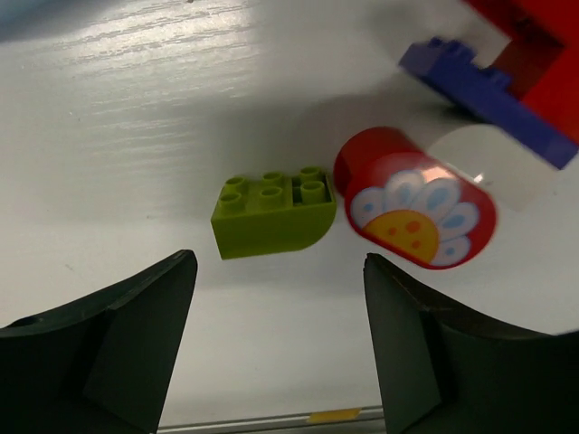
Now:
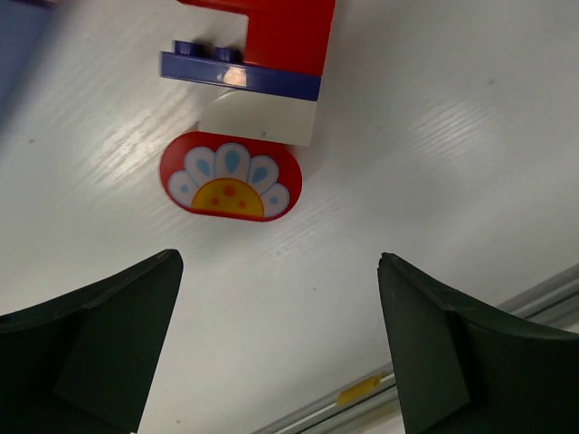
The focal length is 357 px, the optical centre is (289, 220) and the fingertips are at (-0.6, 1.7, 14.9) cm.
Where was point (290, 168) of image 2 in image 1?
[486, 226]
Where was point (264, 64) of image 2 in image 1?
[539, 110]
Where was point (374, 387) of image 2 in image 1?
[351, 416]
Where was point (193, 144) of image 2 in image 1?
[409, 166]
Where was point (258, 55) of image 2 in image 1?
[540, 98]
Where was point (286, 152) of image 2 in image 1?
[493, 209]
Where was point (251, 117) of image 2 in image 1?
[488, 161]
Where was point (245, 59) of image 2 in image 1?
[525, 97]
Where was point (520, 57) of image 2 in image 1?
out of view
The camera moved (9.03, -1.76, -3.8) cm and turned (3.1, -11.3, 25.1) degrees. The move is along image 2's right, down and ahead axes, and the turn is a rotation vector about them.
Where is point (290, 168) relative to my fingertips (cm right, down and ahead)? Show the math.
Same point in image 1: (486, 226)
Lens distortion: small
Without the rotation = (486, 226) rotated by (-3.1, 11.3, -25.1) degrees = (572, 135)
Shift in x = 572 − 290 = 282 px
Pixels from centre = 572 − 289 = 283 px
Depth = (focal length × move right − pixels from centre × move ahead) ÷ shift = (357 × 9.03 − 283 × (-3.8)) ÷ 282 = (3223.71 − (-1075.4)) ÷ 282 = 4299.11 ÷ 282 = 15.2 cm
Right of the camera = (x − centre x) × depth ÷ focal length = (290 − 289) × 15.2 ÷ 357 = 0.0 cm
Down from the camera = (y − centre y) × depth ÷ focal length = (168 − 220) × 15.2 ÷ 357 = -2.2 cm
Offset = (right, down, depth) − fingertips = (0.0, -2.2, 15.2) − (-0.6, 1.7, 14.9) = (0.6, -3.9, 0.3) cm
Would closing now pinch that exact spot? no
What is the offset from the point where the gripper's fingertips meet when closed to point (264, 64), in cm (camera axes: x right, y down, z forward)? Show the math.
Same point in image 1: (539, 110)
Lens distortion: small
Without the rotation = (539, 110) rotated by (-3.1, 11.3, -25.1) degrees = (569, -9)
Shift in x = 569 − 264 = 305 px
Pixels from centre = 569 − 289 = 280 px
Depth = (focal length × move right − pixels from centre × move ahead) ÷ shift = (357 × 9.03 − 280 × (-3.8)) ÷ 305 = (3223.71 − (-1064)) ÷ 305 = 4287.71 ÷ 305 = 14.1 cm
Right of the camera = (x − centre x) × depth ÷ focal length = (264 − 289) × 14.1 ÷ 357 = -1.0 cm
Down from the camera = (y − centre y) × depth ÷ focal length = (64 − 220) × 14.1 ÷ 357 = -6.2 cm
Offset = (right, down, depth) − fingertips = (-1.0, -6.2, 14.1) − (-0.6, 1.7, 14.9) = (-0.4, -7.9, -0.8) cm
Would closing now pinch that exact spot? no
